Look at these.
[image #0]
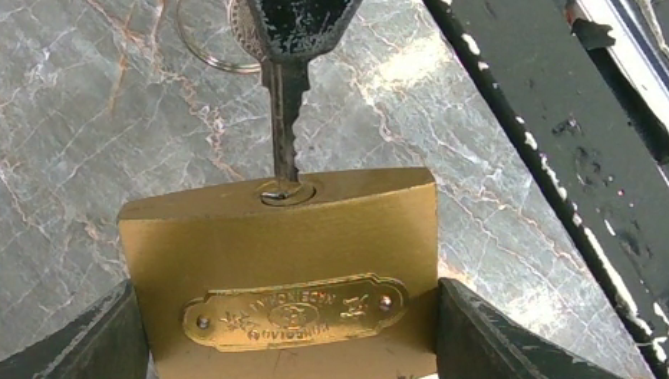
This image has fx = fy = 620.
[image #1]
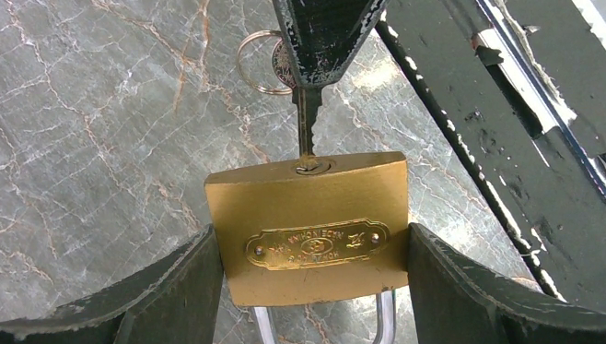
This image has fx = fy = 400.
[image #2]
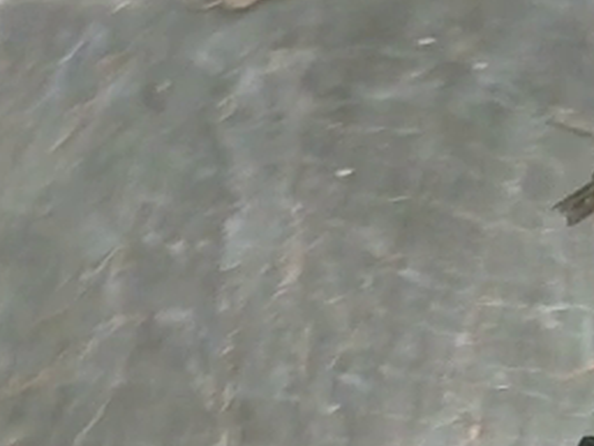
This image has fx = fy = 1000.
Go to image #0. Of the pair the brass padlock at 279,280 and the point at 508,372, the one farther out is the brass padlock at 279,280.
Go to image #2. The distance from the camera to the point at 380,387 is 35.1 centimeters.
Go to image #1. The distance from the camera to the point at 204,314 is 11.6 centimeters.
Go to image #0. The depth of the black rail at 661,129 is 23.7 centimeters.
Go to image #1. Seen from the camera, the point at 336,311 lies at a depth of 19.5 centimeters.
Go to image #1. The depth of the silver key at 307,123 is 12.4 centimeters.
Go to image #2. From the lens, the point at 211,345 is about 34.5 centimeters away.
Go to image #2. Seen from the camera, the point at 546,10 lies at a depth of 43.6 centimeters.
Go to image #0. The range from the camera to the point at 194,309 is 13.1 centimeters.
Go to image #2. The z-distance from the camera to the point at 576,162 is 40.6 centimeters.
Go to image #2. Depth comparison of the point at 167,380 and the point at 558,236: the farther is the point at 558,236.
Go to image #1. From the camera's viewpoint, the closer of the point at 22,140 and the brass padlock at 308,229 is the brass padlock at 308,229.
